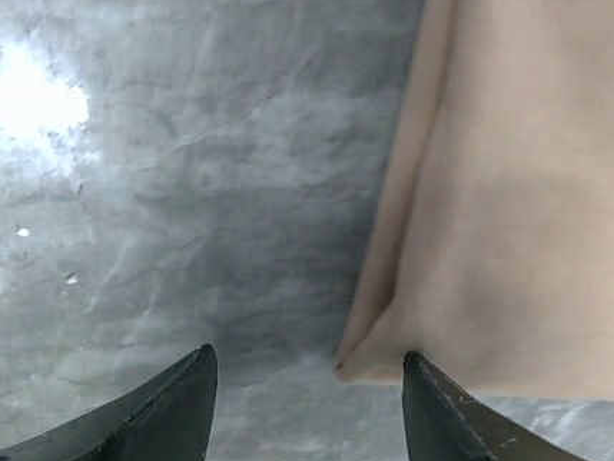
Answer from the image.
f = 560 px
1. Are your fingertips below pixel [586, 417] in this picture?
no
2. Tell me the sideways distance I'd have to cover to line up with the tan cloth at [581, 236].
0.076 m to the right
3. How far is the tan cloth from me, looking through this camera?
0.156 m
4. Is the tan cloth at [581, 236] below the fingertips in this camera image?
no
